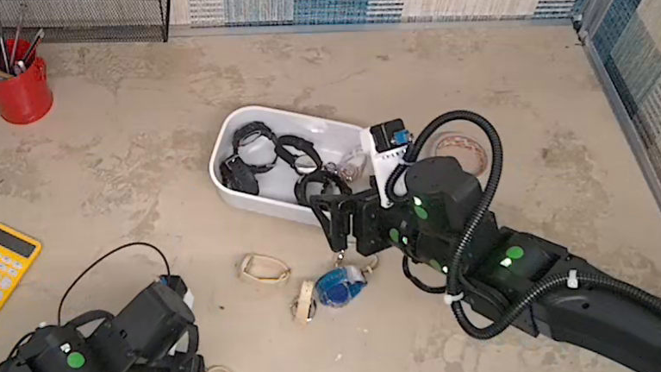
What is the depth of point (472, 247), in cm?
62.4
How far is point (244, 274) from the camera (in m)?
0.902
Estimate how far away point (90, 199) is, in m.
1.010
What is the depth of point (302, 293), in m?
0.866
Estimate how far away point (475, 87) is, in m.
1.152
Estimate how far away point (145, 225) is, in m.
0.982
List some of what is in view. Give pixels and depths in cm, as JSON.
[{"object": "black rugged watch thin strap", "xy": [255, 144], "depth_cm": 106.9}, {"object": "black chunky digital watch", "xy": [236, 175], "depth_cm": 96.2}, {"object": "red pen cup", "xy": [26, 97], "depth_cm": 110.3}, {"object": "blue transparent watch", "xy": [337, 286], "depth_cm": 85.4}]
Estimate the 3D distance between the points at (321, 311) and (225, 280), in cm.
14.0
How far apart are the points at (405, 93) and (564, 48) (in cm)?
32.0
